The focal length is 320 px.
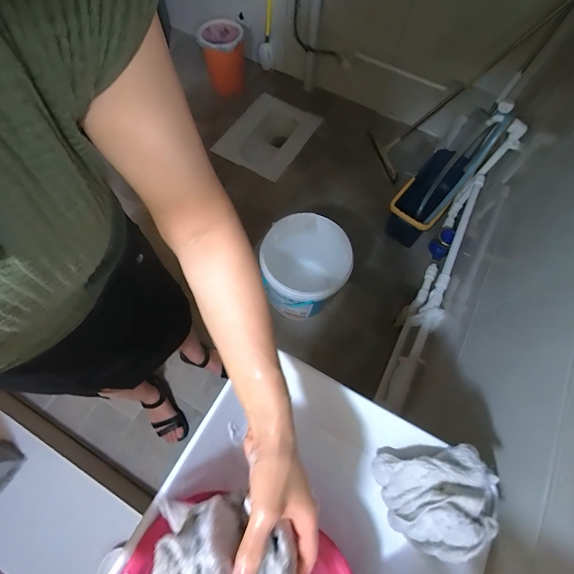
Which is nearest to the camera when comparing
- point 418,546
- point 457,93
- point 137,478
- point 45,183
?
point 45,183

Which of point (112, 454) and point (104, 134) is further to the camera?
point (112, 454)

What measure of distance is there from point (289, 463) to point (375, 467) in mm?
212

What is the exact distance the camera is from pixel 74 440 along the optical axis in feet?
3.679

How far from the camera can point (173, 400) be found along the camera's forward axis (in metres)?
1.167

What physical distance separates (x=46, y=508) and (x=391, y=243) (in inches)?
60.27

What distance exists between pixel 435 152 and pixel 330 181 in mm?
533

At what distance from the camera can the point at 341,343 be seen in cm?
123.4

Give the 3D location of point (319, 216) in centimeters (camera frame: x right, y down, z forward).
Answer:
(11.5, -24.8, 112.5)

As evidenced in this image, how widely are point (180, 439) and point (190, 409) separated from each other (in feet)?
0.346

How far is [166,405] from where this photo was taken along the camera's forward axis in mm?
1128

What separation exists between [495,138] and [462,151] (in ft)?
1.374

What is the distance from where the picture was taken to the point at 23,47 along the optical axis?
0.145m

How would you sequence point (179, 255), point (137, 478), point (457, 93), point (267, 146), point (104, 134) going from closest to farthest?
point (104, 134) → point (179, 255) → point (137, 478) → point (457, 93) → point (267, 146)

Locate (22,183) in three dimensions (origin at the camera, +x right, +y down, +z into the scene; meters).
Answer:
(-0.147, -0.057, 0.179)

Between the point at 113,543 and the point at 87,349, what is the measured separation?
2.097ft

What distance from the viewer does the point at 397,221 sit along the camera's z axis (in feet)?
4.680

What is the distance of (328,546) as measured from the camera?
39.7 cm

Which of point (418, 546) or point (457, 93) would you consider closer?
point (418, 546)

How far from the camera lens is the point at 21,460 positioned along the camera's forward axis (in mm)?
956

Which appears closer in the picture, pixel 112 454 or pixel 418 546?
pixel 418 546

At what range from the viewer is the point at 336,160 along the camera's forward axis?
1.708 meters

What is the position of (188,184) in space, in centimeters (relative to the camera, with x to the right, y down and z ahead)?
(-8.1, -8.5, 26.7)
